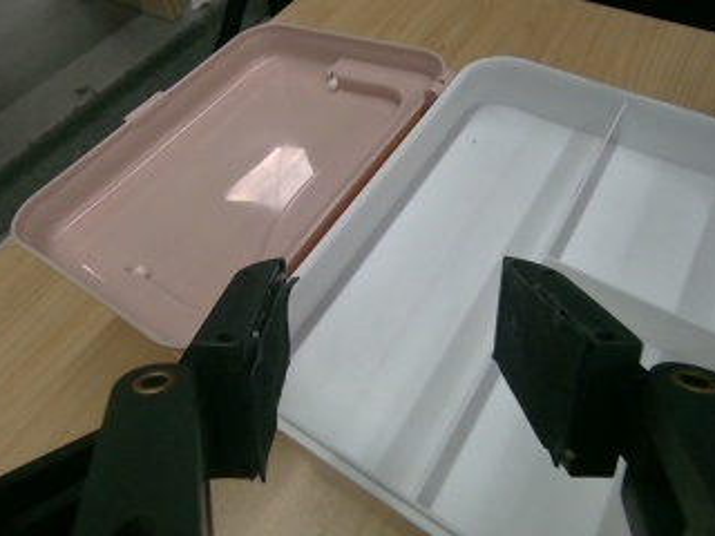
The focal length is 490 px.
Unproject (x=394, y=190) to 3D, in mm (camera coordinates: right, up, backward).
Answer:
(17, 36, -228)

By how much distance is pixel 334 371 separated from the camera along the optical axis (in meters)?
0.193

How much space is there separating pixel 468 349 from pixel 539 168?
107mm

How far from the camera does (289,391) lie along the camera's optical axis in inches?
7.44

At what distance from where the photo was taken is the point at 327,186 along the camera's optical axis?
0.260 meters

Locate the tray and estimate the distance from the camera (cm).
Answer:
(497,168), 24.7 cm

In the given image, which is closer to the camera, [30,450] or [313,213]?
[313,213]

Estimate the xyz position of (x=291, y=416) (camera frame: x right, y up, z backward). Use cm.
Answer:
(-2.5, -5.6, -18.2)

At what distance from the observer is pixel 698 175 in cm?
23.8

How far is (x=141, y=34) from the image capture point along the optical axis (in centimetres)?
151.3

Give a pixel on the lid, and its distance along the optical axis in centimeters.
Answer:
(240, 168), 27.7 centimeters

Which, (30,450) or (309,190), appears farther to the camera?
(30,450)

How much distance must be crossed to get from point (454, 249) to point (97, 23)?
1.796 meters

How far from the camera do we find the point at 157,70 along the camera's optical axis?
1417 mm

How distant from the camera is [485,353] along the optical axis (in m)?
0.196

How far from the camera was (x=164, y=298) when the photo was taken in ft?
0.720

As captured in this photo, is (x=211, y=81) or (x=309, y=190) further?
(x=211, y=81)

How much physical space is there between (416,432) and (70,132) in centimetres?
143.1

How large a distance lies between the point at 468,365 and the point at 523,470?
0.042m
